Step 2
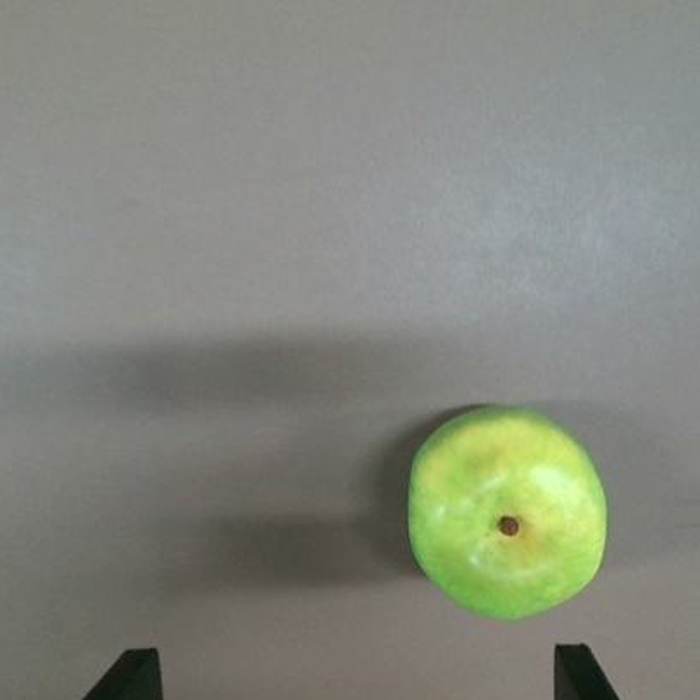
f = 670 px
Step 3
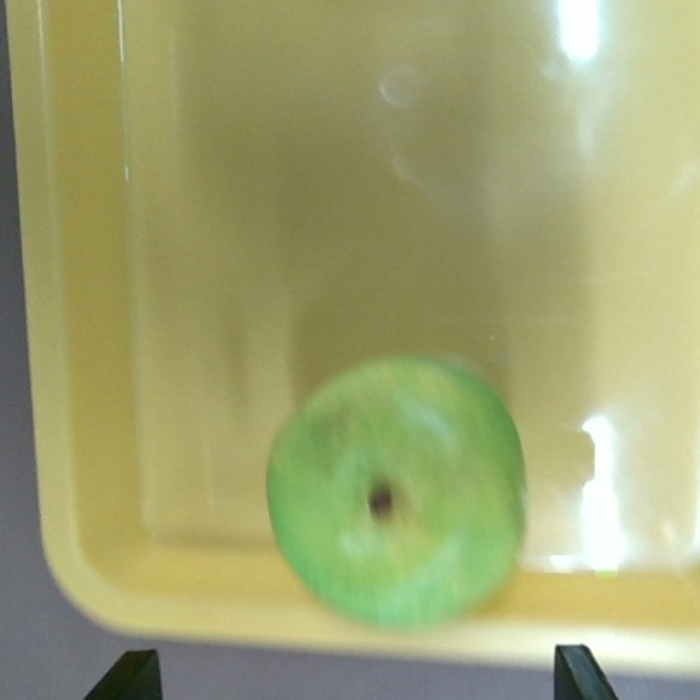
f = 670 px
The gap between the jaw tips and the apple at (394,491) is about 4.3 cm.
